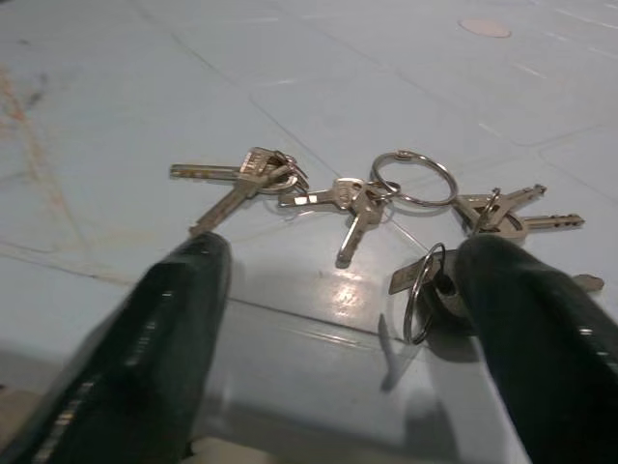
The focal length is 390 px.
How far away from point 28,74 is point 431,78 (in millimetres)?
236

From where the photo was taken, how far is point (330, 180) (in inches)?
6.51

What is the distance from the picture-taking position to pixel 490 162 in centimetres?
18.9

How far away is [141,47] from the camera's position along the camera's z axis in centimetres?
24.6

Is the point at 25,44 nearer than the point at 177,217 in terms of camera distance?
No

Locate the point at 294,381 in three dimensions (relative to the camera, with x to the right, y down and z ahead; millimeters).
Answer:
(-3, 41, 106)

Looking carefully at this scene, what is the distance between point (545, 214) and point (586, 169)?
5.6cm

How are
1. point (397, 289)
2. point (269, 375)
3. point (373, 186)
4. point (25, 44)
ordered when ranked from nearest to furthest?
point (269, 375) < point (397, 289) < point (373, 186) < point (25, 44)

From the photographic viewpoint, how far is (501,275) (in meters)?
0.083

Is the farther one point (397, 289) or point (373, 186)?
point (373, 186)

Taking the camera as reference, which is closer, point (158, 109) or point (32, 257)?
point (32, 257)

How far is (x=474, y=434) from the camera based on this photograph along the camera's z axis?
10.2 cm

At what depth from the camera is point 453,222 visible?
15.5 centimetres

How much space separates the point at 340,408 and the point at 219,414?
3.3 centimetres

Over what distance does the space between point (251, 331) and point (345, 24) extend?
0.296m

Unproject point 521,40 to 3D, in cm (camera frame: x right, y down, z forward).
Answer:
(19.6, -17.1, 35.5)

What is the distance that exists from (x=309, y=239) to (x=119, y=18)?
0.799ft

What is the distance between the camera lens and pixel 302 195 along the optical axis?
6.17 inches

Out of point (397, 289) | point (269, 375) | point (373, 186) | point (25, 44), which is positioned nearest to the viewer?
point (269, 375)

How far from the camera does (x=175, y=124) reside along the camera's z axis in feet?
0.607

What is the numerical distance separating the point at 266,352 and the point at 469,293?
0.185ft

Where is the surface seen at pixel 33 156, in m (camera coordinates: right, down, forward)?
(-0.110, -0.029, 0.158)

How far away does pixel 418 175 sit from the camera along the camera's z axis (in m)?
0.175
